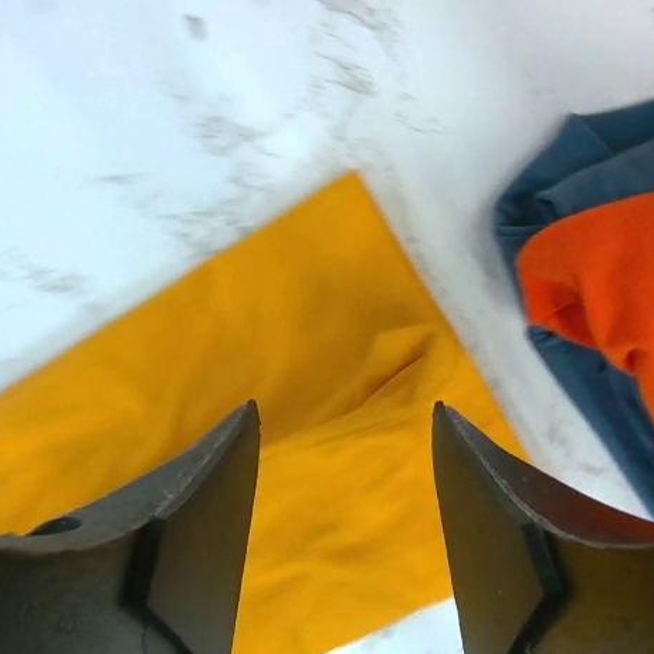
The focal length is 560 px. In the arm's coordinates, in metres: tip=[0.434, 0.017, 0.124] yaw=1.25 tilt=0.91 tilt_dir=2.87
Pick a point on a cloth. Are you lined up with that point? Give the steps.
Cloth: at (346, 353)
Where the gripper would land if lowered straight down: (359, 397)
Error right in the image ≈ -0.006 m
Error up in the image ≈ 0.019 m
Image right, in the arm's axes = (cos(yaw), sin(yaw)) = (cos(1.25), sin(1.25)) = (0.315, 0.949)
Image up, in the arm's axes = (-sin(yaw), cos(yaw)) = (-0.949, 0.315)
Move = error right · image right + error up · image up = -0.006 · (0.315, 0.949) + 0.019 · (-0.949, 0.315) = (-0.020, 0.000) m
Goal = tip + move = (0.434, 0.017) + (-0.020, 0.000) = (0.414, 0.017) m
Distance to move = √((-0.020)² + 0.000²) = 0.02000 m
Lined up (within 0.02 m)? 0.02000 ≥ 0.02, so no
